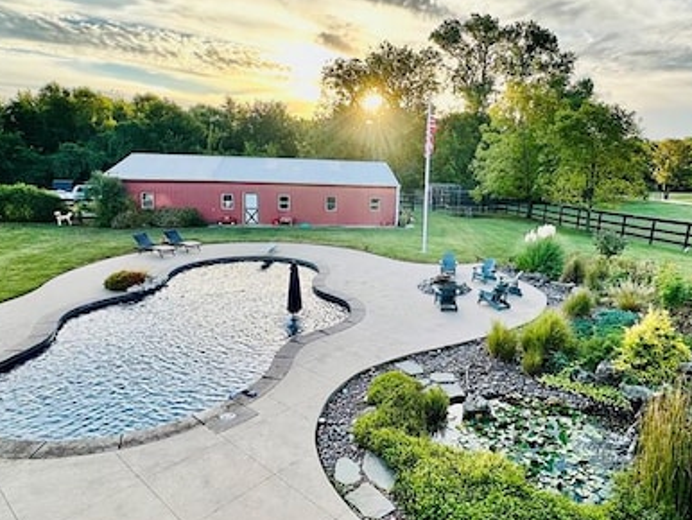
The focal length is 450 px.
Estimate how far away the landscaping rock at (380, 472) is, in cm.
416.0
